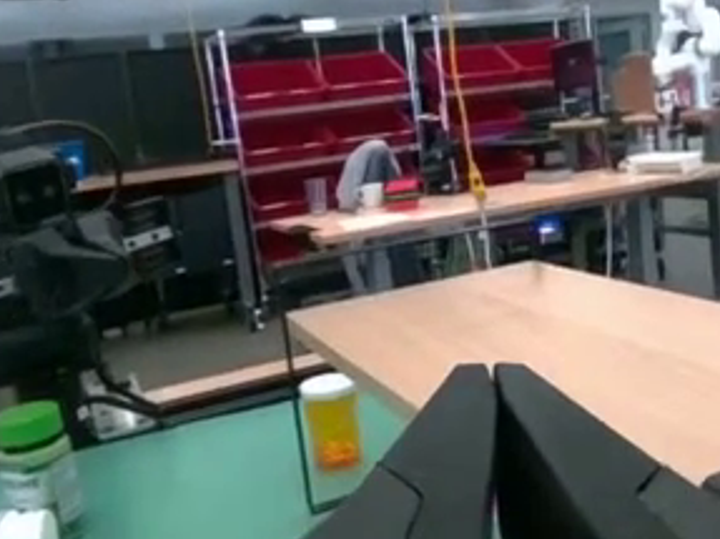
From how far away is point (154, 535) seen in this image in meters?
0.57

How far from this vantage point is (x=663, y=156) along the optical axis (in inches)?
125.84

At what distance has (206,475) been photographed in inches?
25.91

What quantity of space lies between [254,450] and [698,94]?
317.3 cm

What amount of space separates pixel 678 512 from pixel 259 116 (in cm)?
441.9

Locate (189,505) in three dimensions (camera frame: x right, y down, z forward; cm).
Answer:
(-12.5, 17.4, 60.9)

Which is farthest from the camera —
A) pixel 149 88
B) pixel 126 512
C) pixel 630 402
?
pixel 149 88

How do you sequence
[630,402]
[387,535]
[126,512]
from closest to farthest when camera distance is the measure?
1. [387,535]
2. [630,402]
3. [126,512]

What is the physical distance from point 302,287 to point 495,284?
333.9 centimetres

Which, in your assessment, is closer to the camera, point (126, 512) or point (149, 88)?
point (126, 512)

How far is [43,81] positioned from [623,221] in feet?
9.82

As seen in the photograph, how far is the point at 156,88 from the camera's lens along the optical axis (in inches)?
171.41

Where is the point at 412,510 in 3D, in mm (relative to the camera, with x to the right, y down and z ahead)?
(4, 19, 66)

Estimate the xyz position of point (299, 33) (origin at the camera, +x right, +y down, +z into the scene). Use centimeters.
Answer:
(-33.8, -135.4, 464.7)

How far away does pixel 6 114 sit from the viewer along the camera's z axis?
4209mm

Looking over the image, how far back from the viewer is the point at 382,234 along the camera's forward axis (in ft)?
8.73

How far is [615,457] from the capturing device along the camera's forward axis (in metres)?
0.07

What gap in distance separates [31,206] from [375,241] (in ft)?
6.95

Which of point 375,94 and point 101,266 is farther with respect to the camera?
point 375,94

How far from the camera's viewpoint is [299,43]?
15.286 feet

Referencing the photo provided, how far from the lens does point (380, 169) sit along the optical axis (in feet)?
11.58

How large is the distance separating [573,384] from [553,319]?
10.6 centimetres
